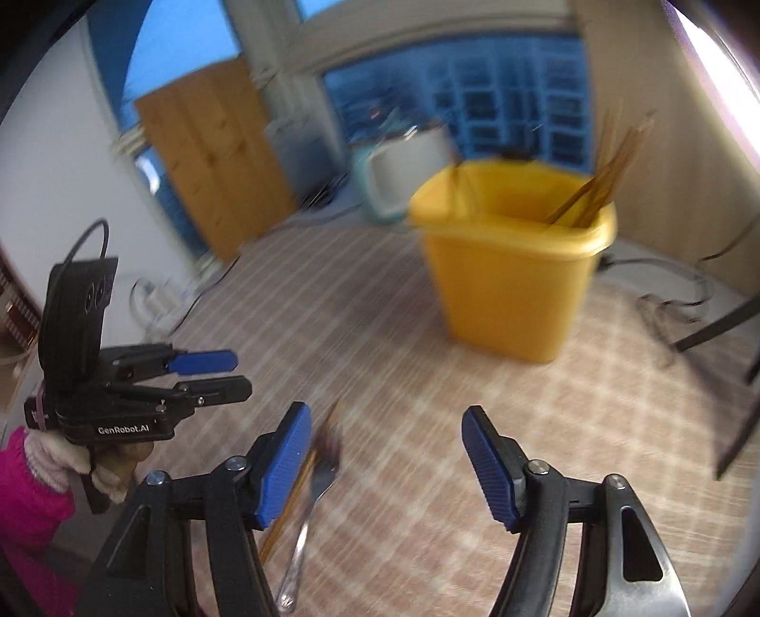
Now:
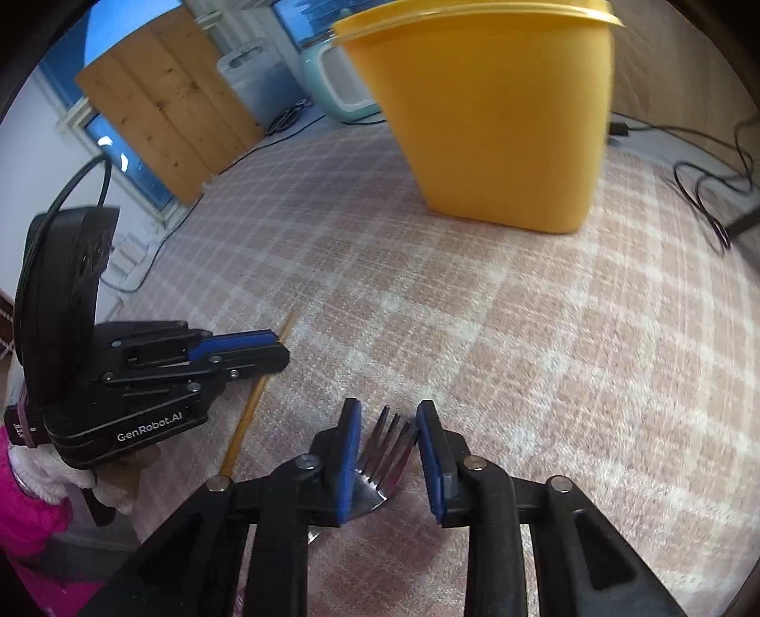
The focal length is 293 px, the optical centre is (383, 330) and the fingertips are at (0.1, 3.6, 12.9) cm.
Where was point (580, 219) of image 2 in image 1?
[555, 354]
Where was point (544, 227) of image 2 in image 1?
[529, 359]
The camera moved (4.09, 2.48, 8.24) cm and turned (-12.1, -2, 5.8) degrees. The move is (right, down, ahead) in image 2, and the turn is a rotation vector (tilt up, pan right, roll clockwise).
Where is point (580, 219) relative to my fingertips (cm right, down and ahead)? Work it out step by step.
Same point in image 1: (555, 354)
Lens distortion: too large to triangulate
Estimated depth ≈ 13.8 cm
Right of the camera ≈ 11.9 cm
Down from the camera ≈ -6.7 cm
From the fingertips = (right, down, depth) - fingertips = (11.9, -6.7, 13.8) - (0.1, 3.6, 12.9) = (11.8, -10.3, 0.9) cm
Would closing now pinch that exact spot? no
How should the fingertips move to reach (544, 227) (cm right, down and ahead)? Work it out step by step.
Same point in image 1: (529, 359)
Lens distortion: too large to triangulate
Estimated depth ≈ 15.0 cm
Right of the camera ≈ 9.7 cm
Down from the camera ≈ -6.2 cm
From the fingertips = (right, down, depth) - fingertips = (9.7, -6.2, 15.0) - (0.1, 3.6, 12.9) = (9.6, -9.8, 2.1) cm
Would closing now pinch that exact spot? no
